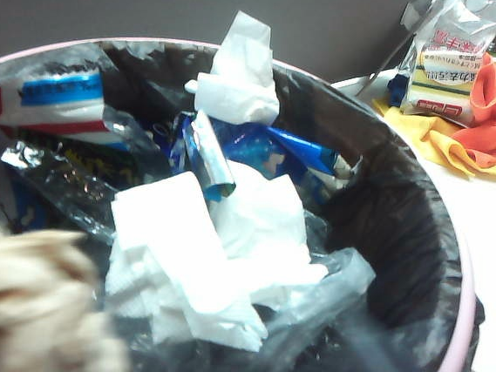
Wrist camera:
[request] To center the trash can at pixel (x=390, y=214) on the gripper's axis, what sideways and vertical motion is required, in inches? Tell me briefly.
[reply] You'd move 3.5 in right and 1.4 in down.
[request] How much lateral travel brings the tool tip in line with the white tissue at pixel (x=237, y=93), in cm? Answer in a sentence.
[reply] The sideways correction needed to align the end effector with the white tissue at pixel (x=237, y=93) is 1.5 cm right.
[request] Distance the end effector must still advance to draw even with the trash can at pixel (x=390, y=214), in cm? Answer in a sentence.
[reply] The approach depth from the fingertips to the trash can at pixel (x=390, y=214) is about 9.4 cm.
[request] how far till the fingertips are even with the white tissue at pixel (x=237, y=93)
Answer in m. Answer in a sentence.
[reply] Along the tool axis, the white tissue at pixel (x=237, y=93) sits beyond the tool tip by 0.142 m.
